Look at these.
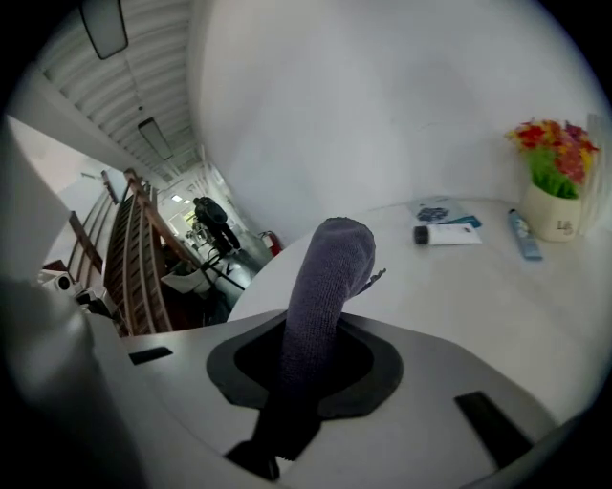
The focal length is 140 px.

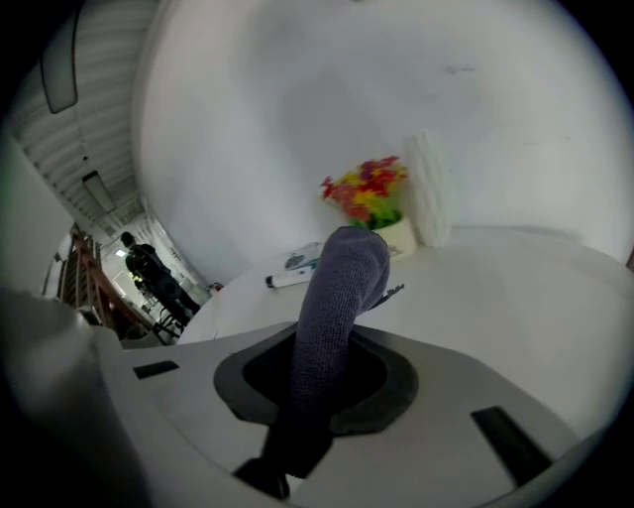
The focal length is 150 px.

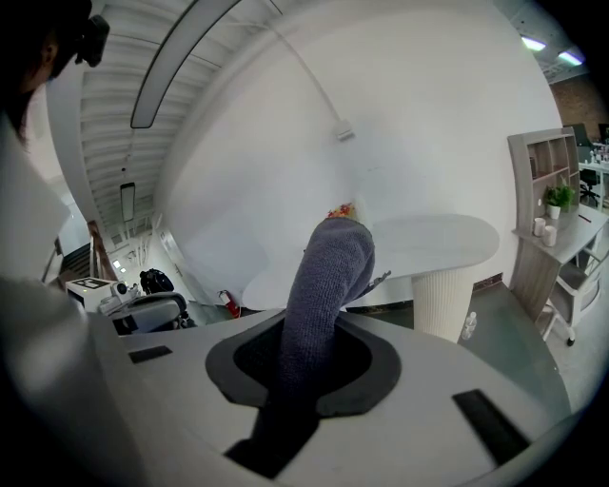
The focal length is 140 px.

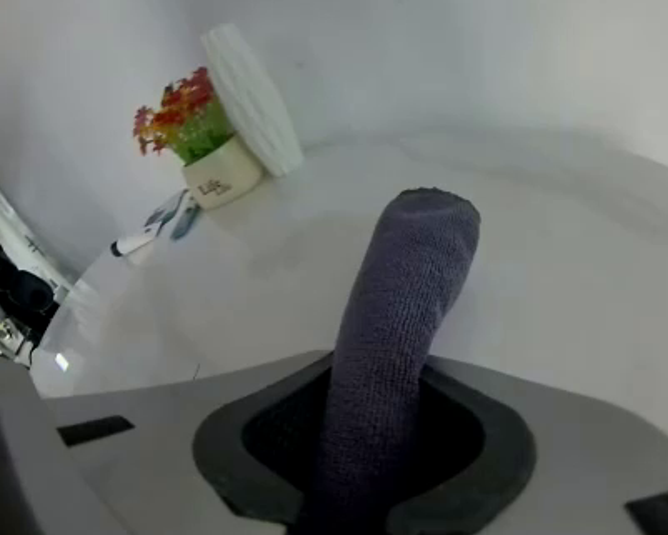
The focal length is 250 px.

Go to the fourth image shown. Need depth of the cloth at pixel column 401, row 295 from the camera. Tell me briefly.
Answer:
4 inches.
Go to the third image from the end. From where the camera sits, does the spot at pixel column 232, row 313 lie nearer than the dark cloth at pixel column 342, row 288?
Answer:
Nope.
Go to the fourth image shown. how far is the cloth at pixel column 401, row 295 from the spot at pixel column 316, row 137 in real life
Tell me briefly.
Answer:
They're about 14 inches apart.
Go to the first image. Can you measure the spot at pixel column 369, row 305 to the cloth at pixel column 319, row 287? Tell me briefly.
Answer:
Just about 6 inches.
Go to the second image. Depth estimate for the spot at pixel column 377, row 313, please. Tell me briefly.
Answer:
I'd estimate 8 inches.
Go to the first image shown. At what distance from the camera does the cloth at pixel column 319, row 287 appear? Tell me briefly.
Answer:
Depth: 3 inches.
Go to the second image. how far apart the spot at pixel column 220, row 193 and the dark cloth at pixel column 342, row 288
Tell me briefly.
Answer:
~28 inches
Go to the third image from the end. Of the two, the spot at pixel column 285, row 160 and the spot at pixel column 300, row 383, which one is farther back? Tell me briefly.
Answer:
The spot at pixel column 285, row 160 is further.
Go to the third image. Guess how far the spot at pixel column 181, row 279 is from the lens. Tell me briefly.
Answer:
It's about 116 inches away.
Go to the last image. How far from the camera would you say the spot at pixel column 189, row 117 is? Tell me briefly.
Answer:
Its depth is about 11 inches.
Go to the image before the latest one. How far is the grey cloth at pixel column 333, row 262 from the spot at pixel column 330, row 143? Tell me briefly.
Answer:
Estimated: 35 inches.
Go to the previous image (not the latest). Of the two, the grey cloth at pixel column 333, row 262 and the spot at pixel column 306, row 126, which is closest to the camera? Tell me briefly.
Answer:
The grey cloth at pixel column 333, row 262.
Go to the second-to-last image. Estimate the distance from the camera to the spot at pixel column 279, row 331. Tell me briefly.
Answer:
Looks like 3 inches.
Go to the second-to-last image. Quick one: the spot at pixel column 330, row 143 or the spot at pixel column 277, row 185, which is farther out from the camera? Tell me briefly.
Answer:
The spot at pixel column 277, row 185, I'd say.
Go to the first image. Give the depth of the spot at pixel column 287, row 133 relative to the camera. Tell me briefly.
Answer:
21 inches, roughly.
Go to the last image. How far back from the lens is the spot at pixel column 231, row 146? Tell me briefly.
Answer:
Around 13 inches.
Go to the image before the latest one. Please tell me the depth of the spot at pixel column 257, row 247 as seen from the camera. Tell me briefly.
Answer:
Approximately 52 inches.
